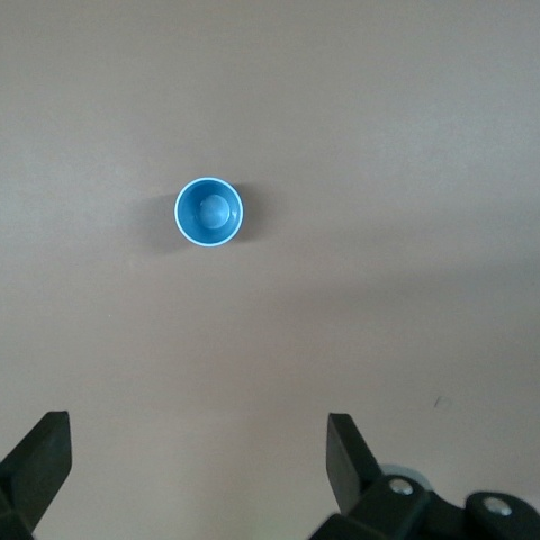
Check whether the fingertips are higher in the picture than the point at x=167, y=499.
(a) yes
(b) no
a

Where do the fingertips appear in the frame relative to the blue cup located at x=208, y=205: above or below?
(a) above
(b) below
b

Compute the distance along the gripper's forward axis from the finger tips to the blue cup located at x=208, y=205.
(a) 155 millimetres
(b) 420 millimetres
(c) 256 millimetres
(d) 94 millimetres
b

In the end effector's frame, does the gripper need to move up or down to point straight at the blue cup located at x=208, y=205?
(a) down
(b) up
b

